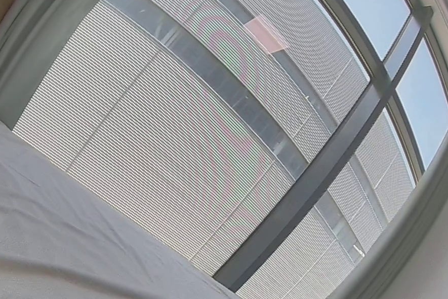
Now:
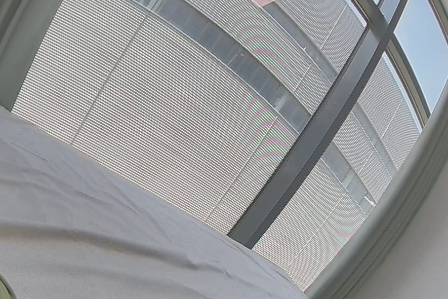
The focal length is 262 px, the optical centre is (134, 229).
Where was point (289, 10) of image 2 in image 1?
[296, 59]
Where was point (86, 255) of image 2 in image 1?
[63, 292]
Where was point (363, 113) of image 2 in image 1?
[359, 165]
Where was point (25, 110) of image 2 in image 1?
[24, 131]
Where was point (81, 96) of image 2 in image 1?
[84, 123]
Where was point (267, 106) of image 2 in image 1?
[266, 150]
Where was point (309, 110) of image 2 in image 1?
[307, 158]
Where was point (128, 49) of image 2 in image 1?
[135, 82]
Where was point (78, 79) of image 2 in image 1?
[82, 105]
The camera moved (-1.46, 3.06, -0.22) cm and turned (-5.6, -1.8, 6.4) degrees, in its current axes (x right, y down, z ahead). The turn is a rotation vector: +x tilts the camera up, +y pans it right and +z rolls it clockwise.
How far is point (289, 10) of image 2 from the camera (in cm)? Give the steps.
Same point in image 1: (296, 59)
Lens distortion: too large to triangulate
Depth: about 95.9 cm
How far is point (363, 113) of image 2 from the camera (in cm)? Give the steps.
Same point in image 1: (359, 165)
Lens distortion: too large to triangulate
Depth: about 116.0 cm
